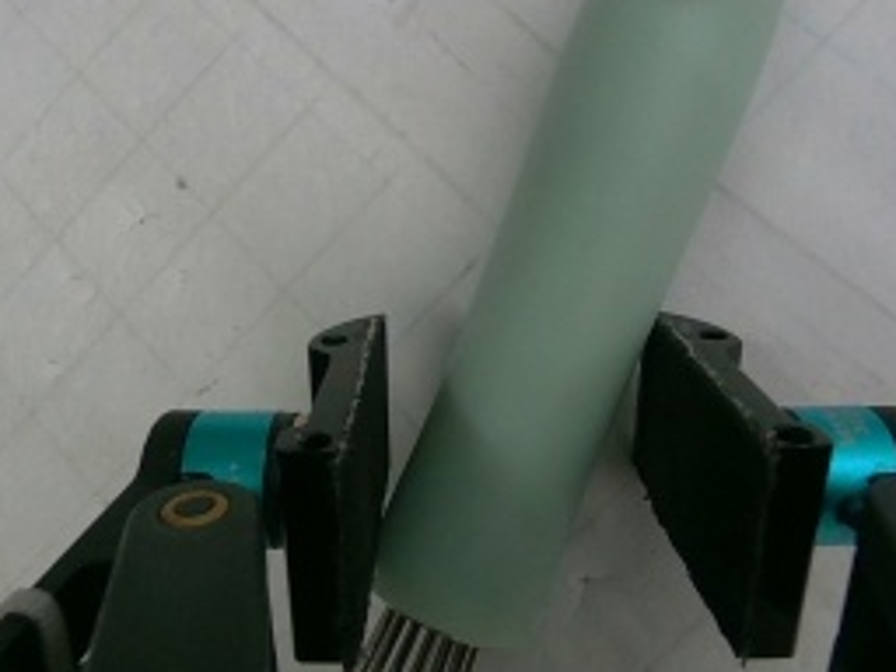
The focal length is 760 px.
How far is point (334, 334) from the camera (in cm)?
9.0
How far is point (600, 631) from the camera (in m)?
0.11
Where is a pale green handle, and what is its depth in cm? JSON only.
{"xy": [670, 36], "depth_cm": 9.7}
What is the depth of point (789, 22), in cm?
11.0
